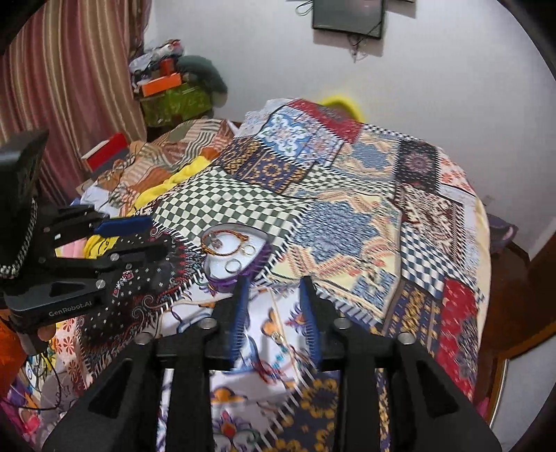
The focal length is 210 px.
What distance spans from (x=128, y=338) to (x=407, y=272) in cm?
38.5

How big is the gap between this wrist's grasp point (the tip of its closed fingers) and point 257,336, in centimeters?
10.4

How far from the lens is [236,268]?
27.1 centimetres

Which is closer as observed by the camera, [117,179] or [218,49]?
[117,179]

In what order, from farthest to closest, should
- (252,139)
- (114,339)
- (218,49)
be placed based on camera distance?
1. (218,49)
2. (252,139)
3. (114,339)

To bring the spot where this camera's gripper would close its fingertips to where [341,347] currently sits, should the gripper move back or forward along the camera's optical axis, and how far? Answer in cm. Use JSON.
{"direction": "back", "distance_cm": 6.1}

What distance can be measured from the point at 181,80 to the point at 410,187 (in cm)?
149.4

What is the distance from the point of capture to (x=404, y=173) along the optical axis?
524 mm

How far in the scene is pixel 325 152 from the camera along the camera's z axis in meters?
0.54

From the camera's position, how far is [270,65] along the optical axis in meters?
1.13

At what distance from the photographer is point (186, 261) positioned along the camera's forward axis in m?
0.31

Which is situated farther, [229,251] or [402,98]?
[402,98]

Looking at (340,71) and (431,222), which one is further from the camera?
(340,71)

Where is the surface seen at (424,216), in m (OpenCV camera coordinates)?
(0.334, -0.030, 0.380)

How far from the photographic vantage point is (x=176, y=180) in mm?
507

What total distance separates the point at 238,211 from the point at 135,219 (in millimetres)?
209

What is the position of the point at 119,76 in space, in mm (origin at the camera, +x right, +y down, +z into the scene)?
(-1193, -1205, 1035)

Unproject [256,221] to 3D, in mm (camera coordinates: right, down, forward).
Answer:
(-23, -14, 349)

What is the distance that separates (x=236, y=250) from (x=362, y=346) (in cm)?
24.4

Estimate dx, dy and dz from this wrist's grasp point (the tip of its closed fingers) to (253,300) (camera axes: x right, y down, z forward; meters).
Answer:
(-0.022, 0.047, 0.113)

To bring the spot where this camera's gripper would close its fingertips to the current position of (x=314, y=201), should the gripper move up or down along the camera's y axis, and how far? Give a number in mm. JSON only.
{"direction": "up", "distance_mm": 88}

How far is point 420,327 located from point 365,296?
96 millimetres

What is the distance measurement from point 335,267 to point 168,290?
23.2 cm

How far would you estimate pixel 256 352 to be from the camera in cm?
18.9

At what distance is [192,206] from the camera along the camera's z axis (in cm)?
36.9

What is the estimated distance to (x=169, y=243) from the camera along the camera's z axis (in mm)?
328

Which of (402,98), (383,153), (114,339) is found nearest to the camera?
(114,339)
